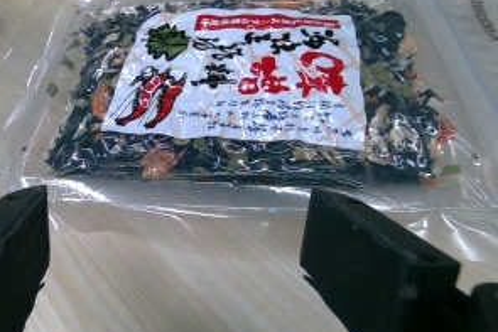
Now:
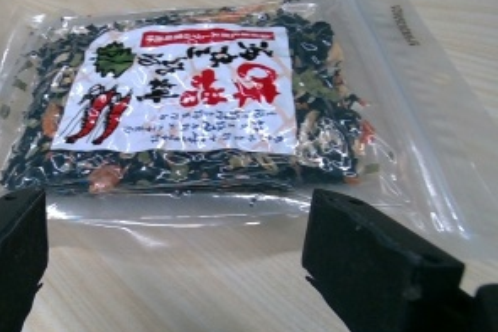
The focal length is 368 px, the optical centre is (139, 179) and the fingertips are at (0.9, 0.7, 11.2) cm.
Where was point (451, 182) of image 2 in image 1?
out of view
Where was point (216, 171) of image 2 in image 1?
[278, 162]
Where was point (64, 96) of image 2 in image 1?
[115, 77]
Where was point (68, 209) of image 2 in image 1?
[118, 193]
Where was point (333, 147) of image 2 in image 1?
[406, 144]
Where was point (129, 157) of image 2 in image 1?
[183, 143]
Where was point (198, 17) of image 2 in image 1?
[256, 2]
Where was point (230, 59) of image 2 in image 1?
[292, 47]
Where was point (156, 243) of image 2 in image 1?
[209, 233]
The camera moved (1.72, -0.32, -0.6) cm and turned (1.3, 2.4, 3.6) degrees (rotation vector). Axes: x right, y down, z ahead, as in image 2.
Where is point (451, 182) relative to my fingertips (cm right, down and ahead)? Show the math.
Match in image 1: out of view, so can't triangulate
Depth by eye ≈ 15.2 cm
Right of the camera = (x - centre x) × depth / focal length = (451 - 139) × 15.2 / 368 = 12.9 cm
Down from the camera = (y - centre y) × depth / focal length = (182 - 179) × 15.2 / 368 = 0.1 cm
Offset = (right, down, depth) - fingertips = (12.9, 0.1, 15.2) - (0.9, 0.7, 11.2) = (12.0, -0.6, 4.0) cm
Is that point where the fingertips would close? no
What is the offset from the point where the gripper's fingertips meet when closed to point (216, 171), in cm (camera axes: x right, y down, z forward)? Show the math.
Match in image 1: (278, 162)
Lens distortion: small
With the camera's turn undone = (278, 162) rotated by (-1.3, -2.4, -3.6) degrees = (259, 162)
Shift in x = 259 - 216 = 43 px
Pixels from centre = 259 - 139 = 120 px
Depth = (focal length × move right - pixels from centre × move ahead) / shift = (368 × 1.72 - 120 × (-0.6)) / 43 = (632.96 - (-72)) / 43 = 704.96 / 43 = 16.4 cm
Right of the camera = (x - centre x) × depth / focal length = (216 - 139) × 16.4 / 368 = 3.4 cm
Down from the camera = (y - centre y) × depth / focal length = (171 - 179) × 16.4 / 368 = -0.4 cm
Offset = (right, down, depth) - fingertips = (3.4, -0.4, 16.4) - (0.9, 0.7, 11.2) = (2.5, -1.1, 5.2) cm
Is that point where the fingertips would close? no
